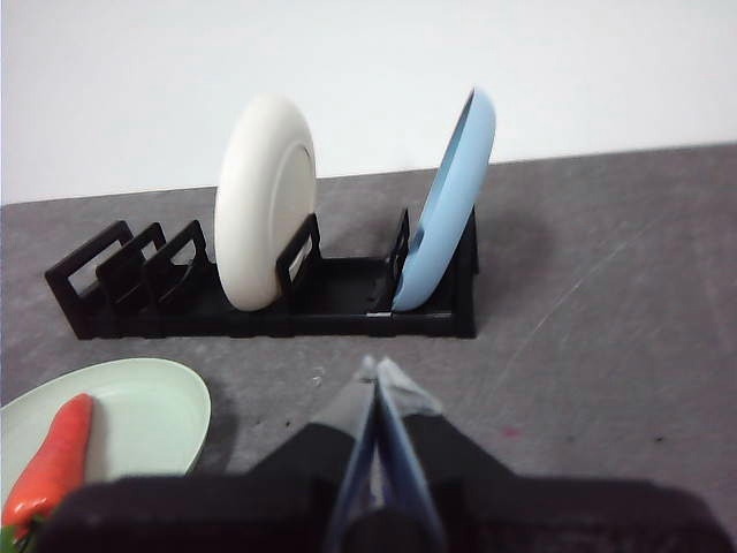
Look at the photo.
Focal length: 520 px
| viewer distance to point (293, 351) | 18.0in. |
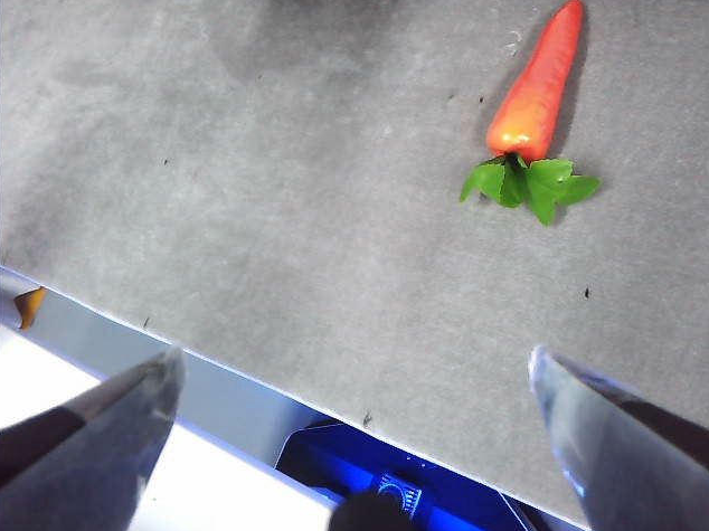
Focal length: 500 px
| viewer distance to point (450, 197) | 14.4in. |
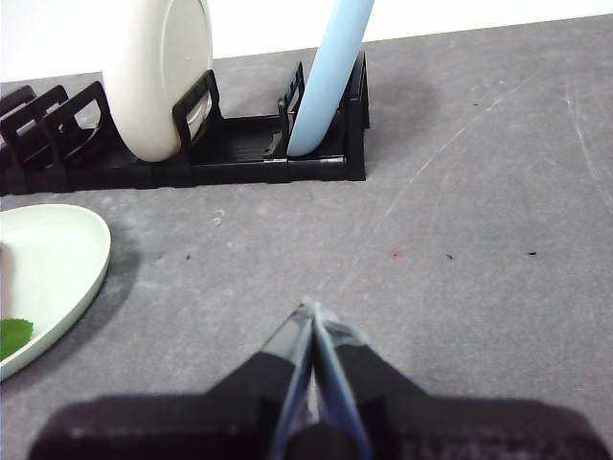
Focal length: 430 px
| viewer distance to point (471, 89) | 19.9in. |
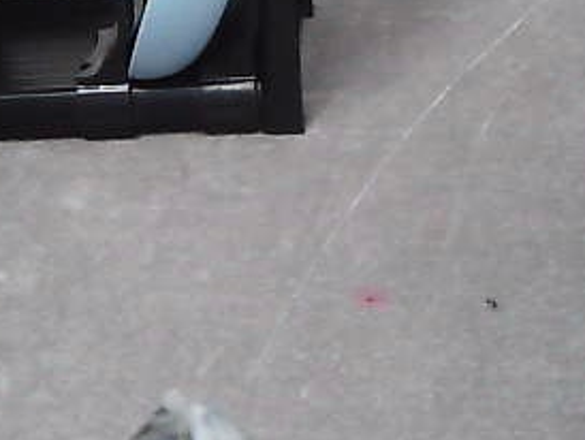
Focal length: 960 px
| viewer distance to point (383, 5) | 18.8in. |
